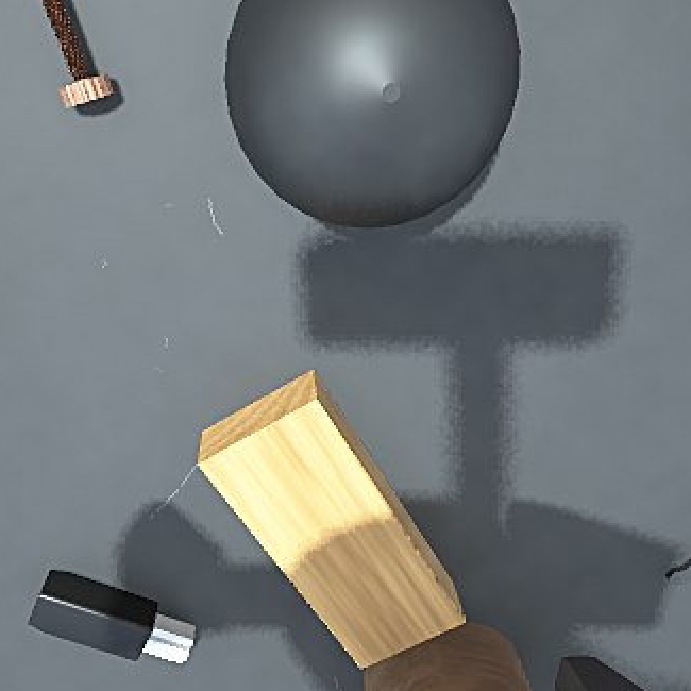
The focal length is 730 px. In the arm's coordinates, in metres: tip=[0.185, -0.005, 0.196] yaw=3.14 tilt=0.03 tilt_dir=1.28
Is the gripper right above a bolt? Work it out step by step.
Bolt: at (71, 49)
Where the gripper would land: (263, 389)
Error right in the image ≈ -0.043 m
Error up in the image ≈ 0.089 m
Image right, in the arm's axes = (cos(yaw), sin(yaw)) = (cos(3.14), sin(3.14)) = (-1.000, 0.002)
Image up, in the arm's axes = (-sin(yaw), cos(yaw)) = (-0.002, -1.000)
Move = error right · image right + error up · image up = -0.043 · (-1.000, 0.002) + 0.089 · (-0.002, -1.000) = (0.043, -0.089) m
Target = tip + move = (0.185, -0.005) + (0.043, -0.089) = (0.228, -0.094) m
Length of the move = √(0.043² + (-0.089)²) = 0.099 m
Lined up (within 0.02 m)? 0.099 ≥ 0.02, so no
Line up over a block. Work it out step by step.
Block: at (330, 521)
Where the gripper would land: (263, 389)
Error right in the image ≈ 0.020 m
Error up in the image ≈ -0.034 m
Image right, in the arm's axes = (cos(yaw), sin(yaw)) = (cos(3.14), sin(3.14)) = (-1.000, 0.002)
Image up, in the arm's axes = (-sin(yaw), cos(yaw)) = (-0.002, -1.000)
Move = error right · image right + error up · image up = 0.020 · (-1.000, 0.002) + (-0.034) · (-0.002, -1.000) = (-0.020, 0.034) m
Target = tip + move = (0.185, -0.005) + (-0.020, 0.034) = (0.165, 0.029) m
Length of the move = √((-0.020)² + 0.034²) = 0.039 m
Lined up to begin with (within 0.02 m)? 0.039 ≥ 0.02, so no
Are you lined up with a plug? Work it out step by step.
Plug: at (107, 619)
Where the gripper would land: (263, 389)
Error right in the image ≈ -0.050 m
Error up in the image ≈ -0.077 m
Image right, in the arm's axes = (cos(yaw), sin(yaw)) = (cos(3.14), sin(3.14)) = (-1.000, 0.002)
Image up, in the arm's axes = (-sin(yaw), cos(yaw)) = (-0.002, -1.000)
Move = error right · image right + error up · image up = -0.050 · (-1.000, 0.002) + (-0.077) · (-0.002, -1.000) = (0.050, 0.077) m
Target = tip + move = (0.185, -0.005) + (0.050, 0.077) = (0.235, 0.072) m
Length of the move = √(0.050² + 0.077²) = 0.092 m
Lined up (within 0.02 m)? 0.092 ≥ 0.02, so no
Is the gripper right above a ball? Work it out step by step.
Ball: at (373, 66)
Where the gripper would land: (263, 389)
Error right in the image ≈ 0.019 m
Error up in the image ≈ 0.090 m
Image right, in the arm's axes = (cos(yaw), sin(yaw)) = (cos(3.14), sin(3.14)) = (-1.000, 0.002)
Image up, in the arm's axes = (-sin(yaw), cos(yaw)) = (-0.002, -1.000)
Move = error right · image right + error up · image up = 0.019 · (-1.000, 0.002) + 0.090 · (-0.002, -1.000) = (-0.019, -0.090) m
Target = tip + move = (0.185, -0.005) + (-0.019, -0.090) = (0.166, -0.095) m
Length of the move = √((-0.019)² + (-0.090)²) = 0.092 m
Lined up (within 0.02 m)? 0.092 ≥ 0.02, so no
